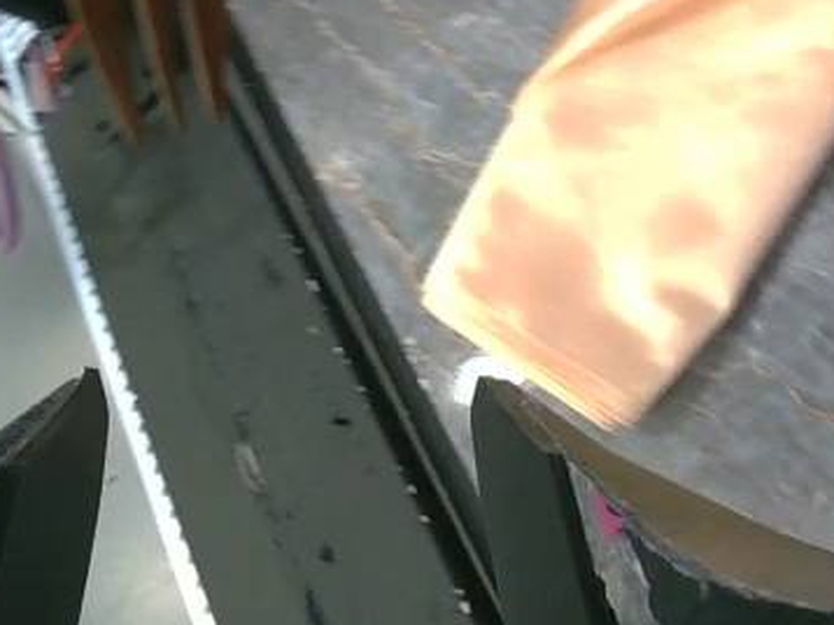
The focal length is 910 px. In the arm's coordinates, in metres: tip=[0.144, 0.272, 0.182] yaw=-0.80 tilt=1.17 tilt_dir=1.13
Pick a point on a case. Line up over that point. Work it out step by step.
Case: pixel (772, 17)
Going straight down, the gripper lands at: (621, 415)
Offset right in the image ≈ 0.049 m
Offset up in the image ≈ 0.109 m
Image right, in the arm's axes = (cos(yaw), sin(yaw)) = (cos(-0.80), sin(-0.80)) = (0.697, -0.717)
Image up, in the arm's axes = (-sin(yaw), cos(yaw)) = (0.717, 0.697)
Move = offset right × image right + offset up × image up = 0.049 × (0.697, -0.717) + 0.109 × (0.717, 0.697) = (0.112, 0.041) m
New position = tip + move = (0.144, 0.272) + (0.112, 0.041) = (0.256, 0.313) m
Length of the move = √(0.112² + 0.041²) = 0.119 m
Already lined up (within 0.02 m)? 0.119 ≥ 0.02, so no
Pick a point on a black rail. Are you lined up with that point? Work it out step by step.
Black rail: pixel (259, 413)
Going straight down, the gripper lands at: (621, 415)
Offset right in the image ≈ -0.159 m
Offset up in the image ≈ 0.004 m
Image right, in the arm's axes = (cos(yaw), sin(yaw)) = (cos(-0.80), sin(-0.80)) = (0.697, -0.717)
Image up, in the arm's axes = (-sin(yaw), cos(yaw)) = (0.717, 0.697)
Move = offset right × image right + offset up × image up = -0.159 × (0.697, -0.717) + 0.004 × (0.717, 0.697) = (-0.108, 0.117) m
New position = tip + move = (0.144, 0.272) + (-0.108, 0.117) = (0.036, 0.389) m
Length of the move = √((-0.108)² + 0.117²) = 0.159 m
Lined up (within 0.02 m)? 0.159 ≥ 0.02, so no
